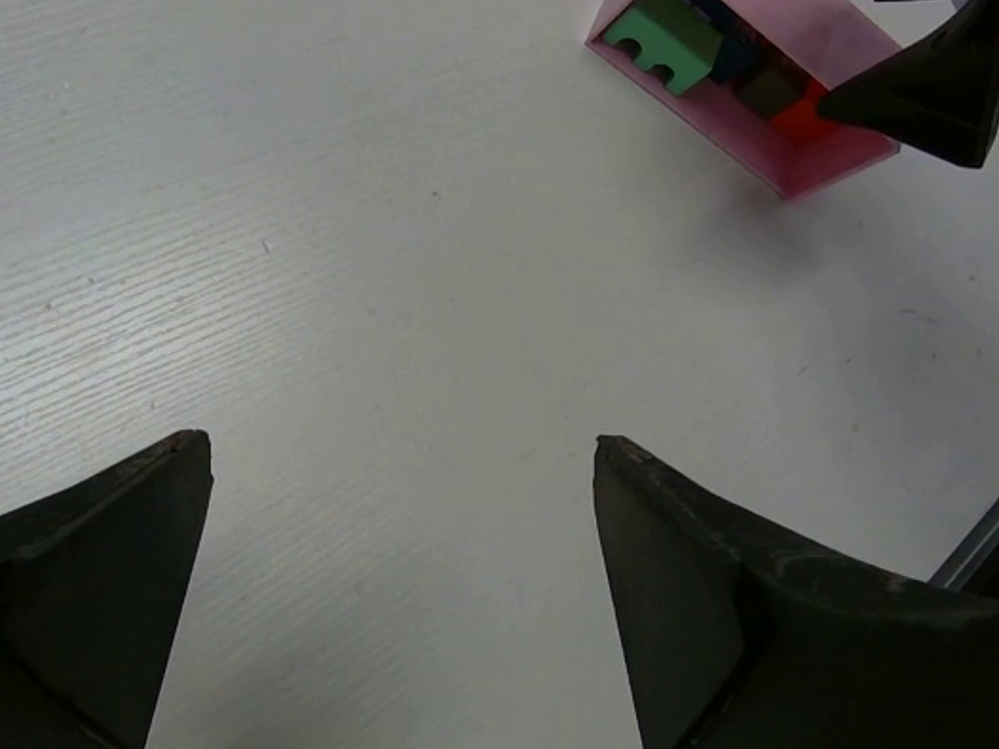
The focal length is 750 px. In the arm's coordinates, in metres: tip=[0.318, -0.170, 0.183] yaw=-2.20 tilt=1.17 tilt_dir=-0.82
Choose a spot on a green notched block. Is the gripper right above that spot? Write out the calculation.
Green notched block: pixel (673, 35)
Where the gripper would land: (234, 500)
Gap right in the image ≈ 0.211 m
Gap up in the image ≈ 0.255 m
Image right, in the arm's axes = (cos(yaw), sin(yaw)) = (cos(-2.20), sin(-2.20)) = (-0.589, -0.808)
Image up, in the arm's axes = (-sin(yaw), cos(yaw)) = (0.808, -0.589)
Move = gap right · image right + gap up · image up = 0.211 · (-0.589, -0.808) + 0.255 · (0.808, -0.589) = (0.082, -0.321) m
Goal = tip + move = (0.318, -0.170) + (0.082, -0.321) = (0.400, -0.491) m
Distance to move = √(0.082² + (-0.321)²) = 0.331 m
Lined up (within 0.02 m)? 0.331 ≥ 0.02, so no
